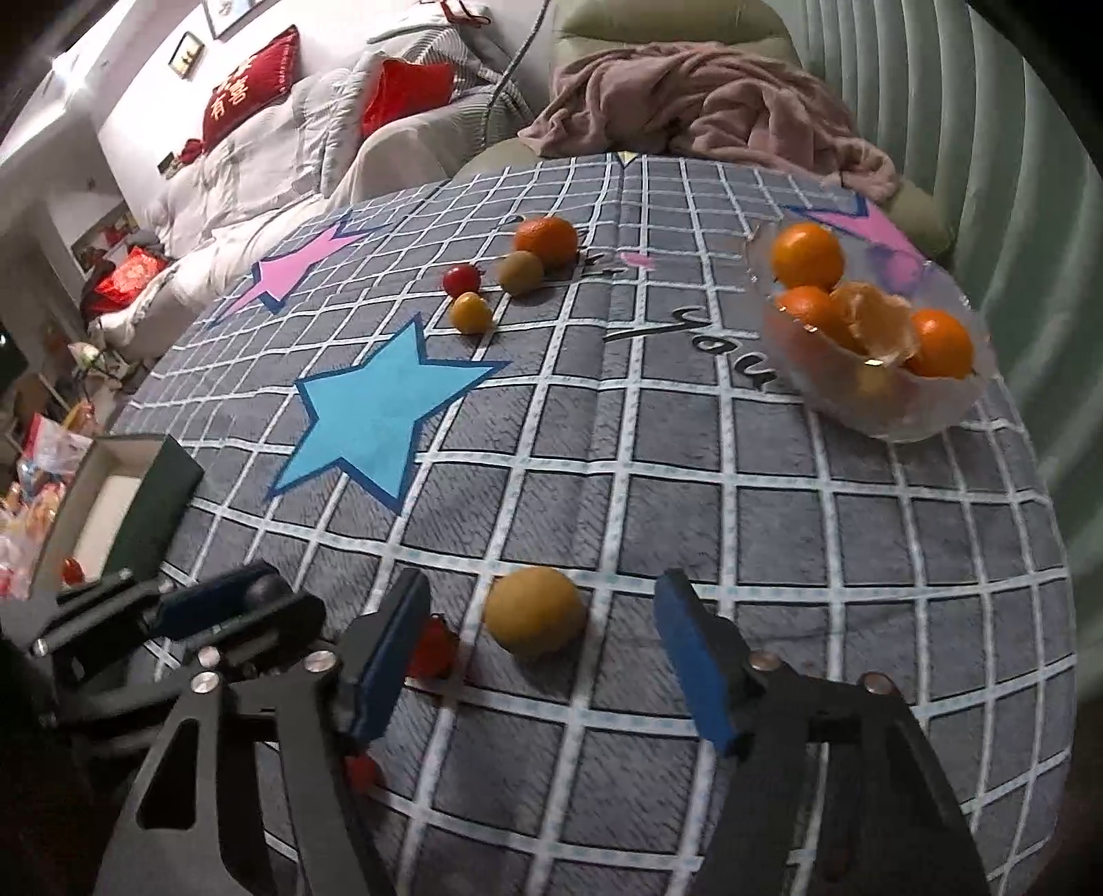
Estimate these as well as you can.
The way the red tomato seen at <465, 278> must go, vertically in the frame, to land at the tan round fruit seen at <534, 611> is down.
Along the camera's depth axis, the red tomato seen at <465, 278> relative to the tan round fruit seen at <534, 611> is farther.
